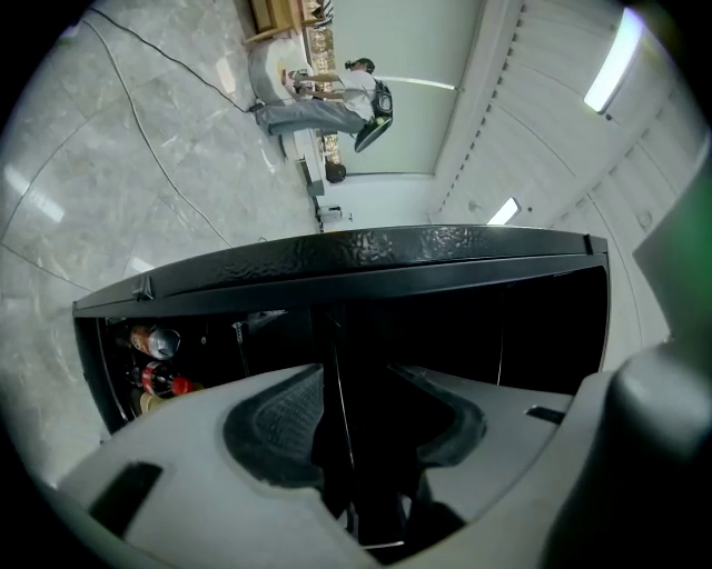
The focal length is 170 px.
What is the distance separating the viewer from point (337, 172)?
2.703m

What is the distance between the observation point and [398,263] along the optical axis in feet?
0.235

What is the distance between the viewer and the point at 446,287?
0.087 meters

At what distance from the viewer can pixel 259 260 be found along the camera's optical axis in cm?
7.2

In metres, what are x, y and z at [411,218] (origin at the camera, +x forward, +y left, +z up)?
(3.765, -1.325, 1.569)

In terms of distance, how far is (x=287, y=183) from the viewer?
5.912ft

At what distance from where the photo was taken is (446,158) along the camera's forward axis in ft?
7.791

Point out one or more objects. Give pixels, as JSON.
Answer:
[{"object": "shelf", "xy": [333, 411]}]

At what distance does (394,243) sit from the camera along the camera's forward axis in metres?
0.073

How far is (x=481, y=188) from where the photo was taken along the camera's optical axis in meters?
2.115

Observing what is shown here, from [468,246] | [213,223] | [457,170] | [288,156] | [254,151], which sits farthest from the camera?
[457,170]

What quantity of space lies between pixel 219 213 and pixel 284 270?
1.036 m

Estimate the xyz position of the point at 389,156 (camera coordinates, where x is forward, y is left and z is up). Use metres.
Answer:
(2.600, -0.624, 2.331)

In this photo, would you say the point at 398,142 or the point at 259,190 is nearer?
the point at 259,190

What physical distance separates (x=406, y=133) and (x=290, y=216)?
234.9 centimetres

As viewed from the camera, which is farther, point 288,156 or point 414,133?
point 414,133

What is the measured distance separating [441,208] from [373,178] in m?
1.751

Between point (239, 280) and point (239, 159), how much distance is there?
1.377 metres
